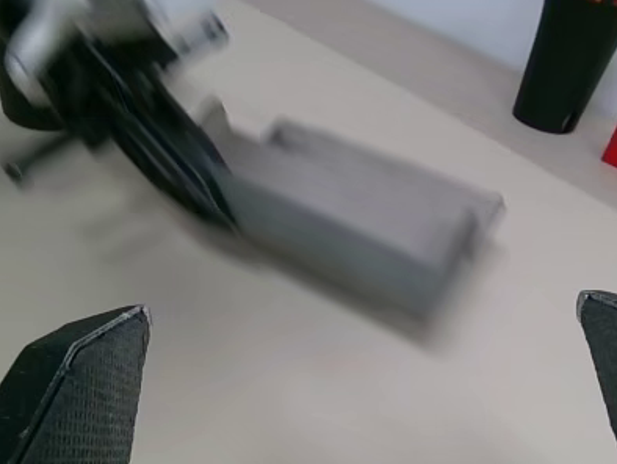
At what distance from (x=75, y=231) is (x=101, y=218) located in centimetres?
1.7

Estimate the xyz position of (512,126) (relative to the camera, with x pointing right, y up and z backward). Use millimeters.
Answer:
(185, 94, -568)

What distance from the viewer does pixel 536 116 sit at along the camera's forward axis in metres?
0.570

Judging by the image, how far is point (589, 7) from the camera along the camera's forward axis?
1.682ft

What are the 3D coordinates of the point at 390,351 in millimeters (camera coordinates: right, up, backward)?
(39, -57, -288)

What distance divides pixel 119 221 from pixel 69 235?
2.8 cm

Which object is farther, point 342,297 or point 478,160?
point 478,160

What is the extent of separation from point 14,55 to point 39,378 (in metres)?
0.237

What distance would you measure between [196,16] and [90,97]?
64 millimetres

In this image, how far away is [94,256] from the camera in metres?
0.312

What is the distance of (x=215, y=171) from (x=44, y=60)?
0.085m

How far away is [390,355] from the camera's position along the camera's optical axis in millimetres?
287

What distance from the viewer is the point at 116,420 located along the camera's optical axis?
8.3 centimetres

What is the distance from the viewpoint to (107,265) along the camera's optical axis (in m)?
0.308

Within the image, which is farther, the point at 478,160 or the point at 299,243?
the point at 478,160

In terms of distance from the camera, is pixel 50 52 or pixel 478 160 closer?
pixel 50 52

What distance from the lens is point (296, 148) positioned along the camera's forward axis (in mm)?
327

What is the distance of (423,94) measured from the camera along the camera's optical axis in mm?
590

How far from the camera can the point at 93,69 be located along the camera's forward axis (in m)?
0.271

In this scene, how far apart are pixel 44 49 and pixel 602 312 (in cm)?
24.5

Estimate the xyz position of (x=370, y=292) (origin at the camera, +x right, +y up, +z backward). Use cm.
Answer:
(3.1, -3.0, -30.1)
